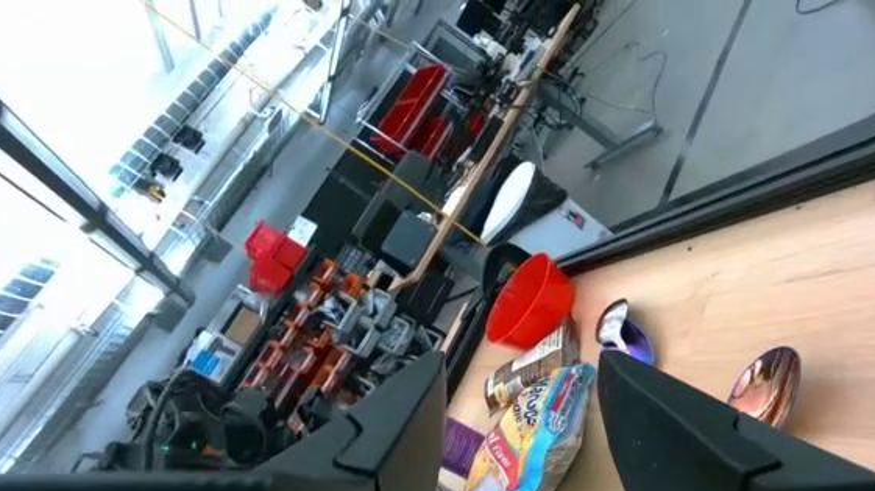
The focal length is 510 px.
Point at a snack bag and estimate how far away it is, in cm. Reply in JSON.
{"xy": [526, 454], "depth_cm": 33.5}
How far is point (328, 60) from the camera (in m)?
4.900
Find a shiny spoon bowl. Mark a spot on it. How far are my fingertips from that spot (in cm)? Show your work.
Where the fingertips would meet: at (520, 369), depth ≈ 10.9 cm
Shiny spoon bowl: at (766, 387), depth ≈ 25.2 cm
Forward = object depth - fingertip depth = 25.2 - 10.9 = 14.3 cm
Right of the fingertips ≈ 13.8 cm
Down from the fingertips ≈ 3.3 cm
Total distance = √(forward² + right² + down²) = √(14.3² + 13.8² + 3.3²) = 20.1 cm
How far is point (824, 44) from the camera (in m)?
1.947
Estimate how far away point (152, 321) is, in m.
4.229
